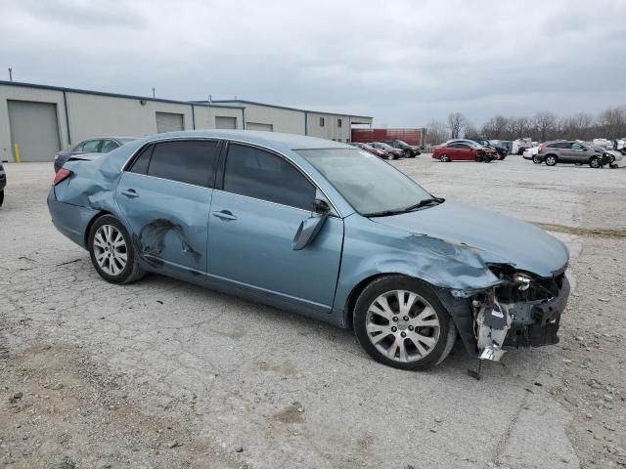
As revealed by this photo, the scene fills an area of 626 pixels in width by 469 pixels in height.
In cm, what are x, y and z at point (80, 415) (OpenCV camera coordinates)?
(-132, 103, 275)

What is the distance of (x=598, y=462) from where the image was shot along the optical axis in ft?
8.26

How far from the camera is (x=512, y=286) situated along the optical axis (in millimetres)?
3211

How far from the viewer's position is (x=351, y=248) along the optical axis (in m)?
3.45

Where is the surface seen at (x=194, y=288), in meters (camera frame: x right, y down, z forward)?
(-1.20, 0.55, 4.91)

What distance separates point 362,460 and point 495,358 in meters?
1.15

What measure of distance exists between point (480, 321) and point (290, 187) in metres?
1.73

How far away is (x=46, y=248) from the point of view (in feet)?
20.9

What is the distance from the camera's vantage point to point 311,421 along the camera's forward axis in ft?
9.17

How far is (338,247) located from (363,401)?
3.49 feet

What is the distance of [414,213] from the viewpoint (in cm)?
390

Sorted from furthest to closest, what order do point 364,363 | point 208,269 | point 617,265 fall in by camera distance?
point 617,265, point 208,269, point 364,363

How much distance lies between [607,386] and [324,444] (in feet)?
6.72

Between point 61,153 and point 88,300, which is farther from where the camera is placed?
point 61,153

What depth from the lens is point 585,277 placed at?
572cm

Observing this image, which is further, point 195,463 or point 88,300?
point 88,300

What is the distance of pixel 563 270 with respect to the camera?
11.4ft

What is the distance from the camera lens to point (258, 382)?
319 centimetres

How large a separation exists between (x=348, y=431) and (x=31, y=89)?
33.8m

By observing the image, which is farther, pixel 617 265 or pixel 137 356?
pixel 617 265

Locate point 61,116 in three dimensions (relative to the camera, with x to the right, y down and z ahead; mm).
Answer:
(-16371, -7661, 31453)

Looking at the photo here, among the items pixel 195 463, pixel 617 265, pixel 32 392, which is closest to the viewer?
pixel 195 463

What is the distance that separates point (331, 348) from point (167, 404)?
1.31m
